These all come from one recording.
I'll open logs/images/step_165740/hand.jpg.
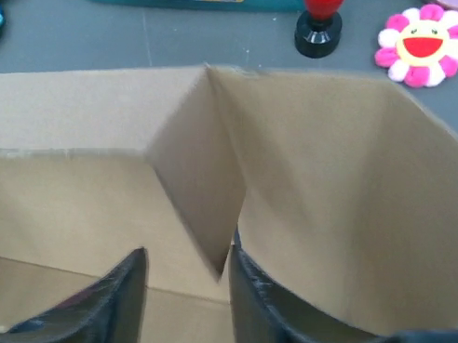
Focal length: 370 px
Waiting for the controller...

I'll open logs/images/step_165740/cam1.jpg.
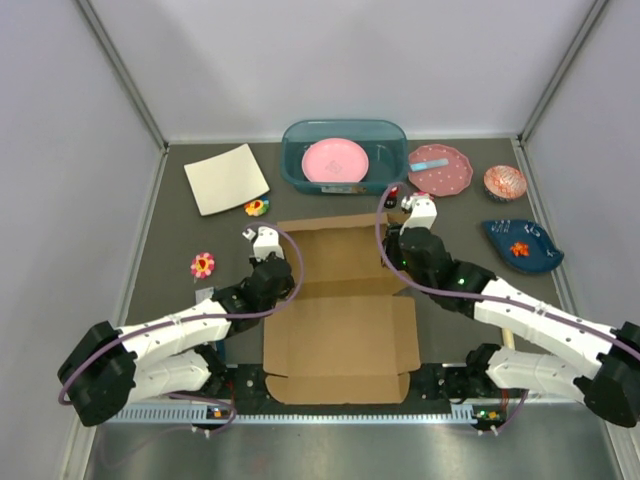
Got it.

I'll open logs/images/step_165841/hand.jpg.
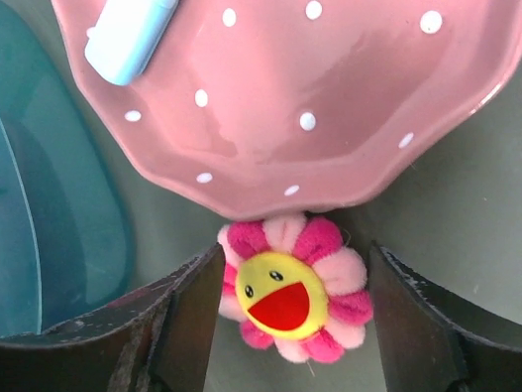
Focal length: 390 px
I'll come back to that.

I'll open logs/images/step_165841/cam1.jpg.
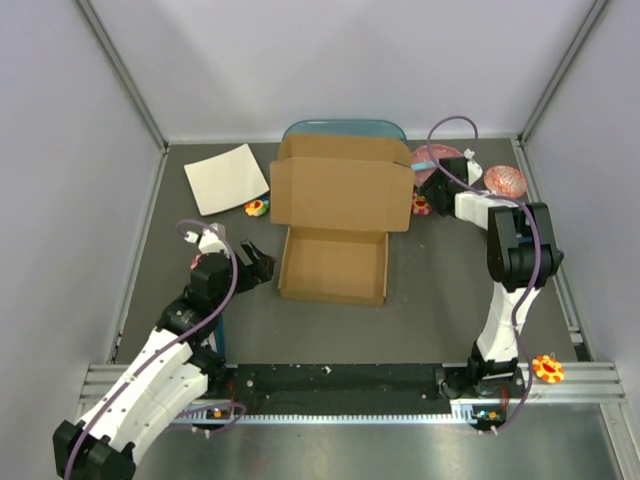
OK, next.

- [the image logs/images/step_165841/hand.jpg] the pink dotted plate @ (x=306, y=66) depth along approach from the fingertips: 1.8 in.
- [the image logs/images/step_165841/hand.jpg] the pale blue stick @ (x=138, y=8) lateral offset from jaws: Left by 2.4 in.
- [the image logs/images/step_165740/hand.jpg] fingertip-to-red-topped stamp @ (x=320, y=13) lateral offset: Right by 4.1 in.
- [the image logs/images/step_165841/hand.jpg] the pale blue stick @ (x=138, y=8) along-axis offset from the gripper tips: 2.8 in.
